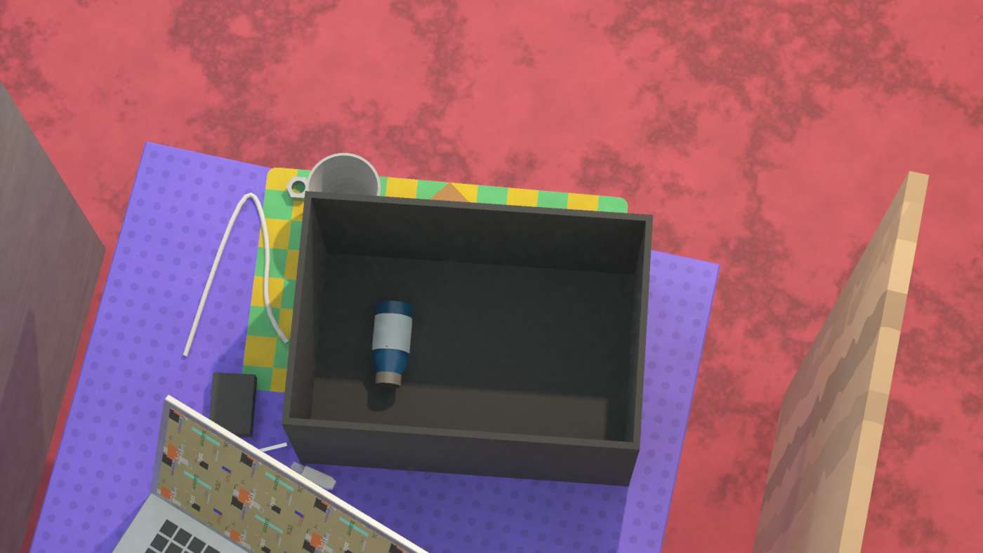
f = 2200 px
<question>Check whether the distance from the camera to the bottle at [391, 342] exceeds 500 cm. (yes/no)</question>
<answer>No.</answer>
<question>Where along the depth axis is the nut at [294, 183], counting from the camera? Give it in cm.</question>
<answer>262</answer>
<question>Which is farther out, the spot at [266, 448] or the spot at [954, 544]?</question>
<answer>spot at [954, 544]</answer>
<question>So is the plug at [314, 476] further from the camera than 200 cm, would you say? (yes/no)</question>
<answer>Yes.</answer>
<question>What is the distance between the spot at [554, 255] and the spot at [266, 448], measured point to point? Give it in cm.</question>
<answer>40</answer>
